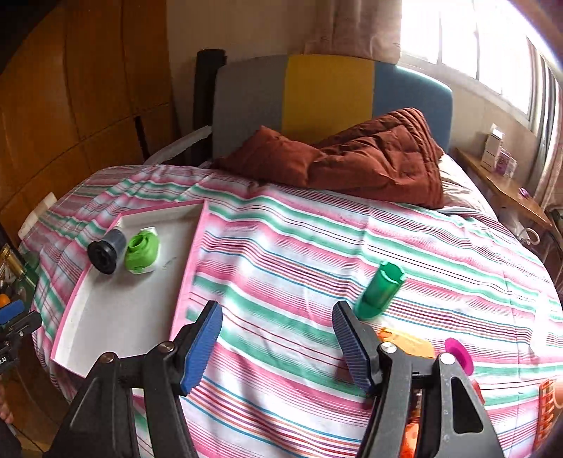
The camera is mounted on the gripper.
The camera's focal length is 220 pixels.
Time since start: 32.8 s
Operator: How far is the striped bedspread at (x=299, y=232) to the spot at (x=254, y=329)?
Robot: about 16.2 centimeters
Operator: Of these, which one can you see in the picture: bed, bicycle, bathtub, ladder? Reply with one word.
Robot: Bed
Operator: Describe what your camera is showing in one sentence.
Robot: A bedroom with a striped bedspread, a pink-rimmed tray holding a dark grey and a green object, a rust-brown cloth near the headboard, and several colourful items on the right, with black gripper fingers in the foreground.
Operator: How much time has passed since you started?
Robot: 32.8 seconds have passed since I started.
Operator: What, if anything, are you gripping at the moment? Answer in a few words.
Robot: Nothing that I can see.
